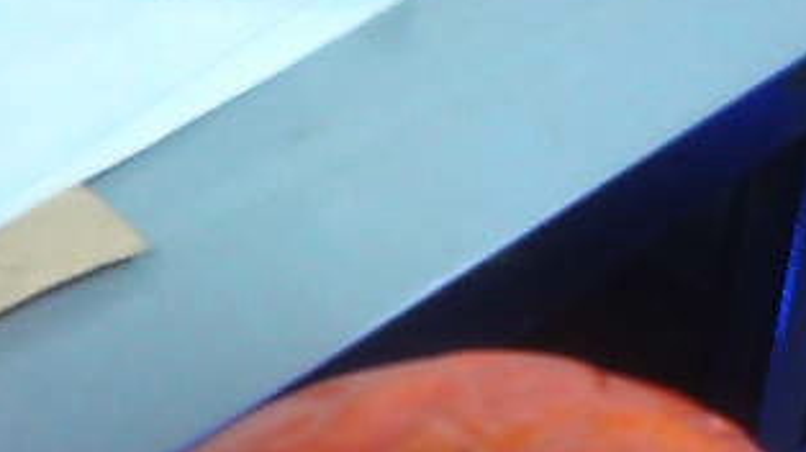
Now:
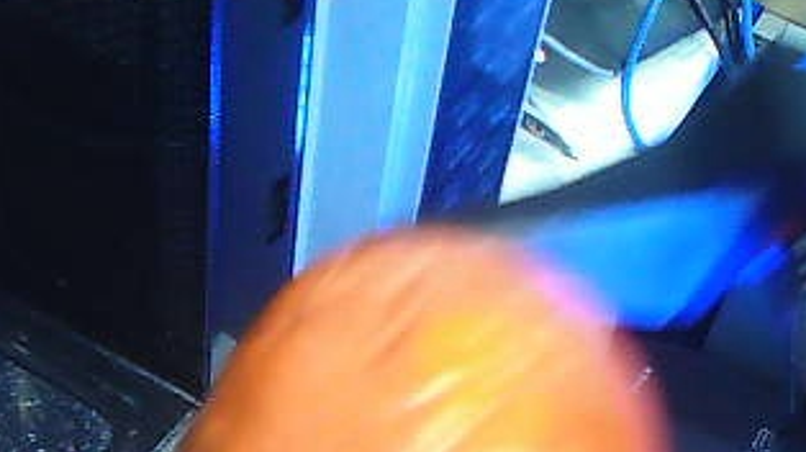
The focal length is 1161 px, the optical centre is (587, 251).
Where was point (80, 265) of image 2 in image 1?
hidden
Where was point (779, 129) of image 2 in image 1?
out of view
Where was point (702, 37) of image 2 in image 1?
out of view
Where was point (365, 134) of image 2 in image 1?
out of view
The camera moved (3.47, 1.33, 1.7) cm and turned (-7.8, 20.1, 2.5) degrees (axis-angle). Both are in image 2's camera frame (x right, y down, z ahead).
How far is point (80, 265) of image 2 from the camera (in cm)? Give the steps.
Same point in image 1: hidden, so can't triangulate
Depth ≈ 35.5 cm
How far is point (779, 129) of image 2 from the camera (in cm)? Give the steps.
Same point in image 1: out of view, so can't triangulate
Depth ≈ 20.7 cm
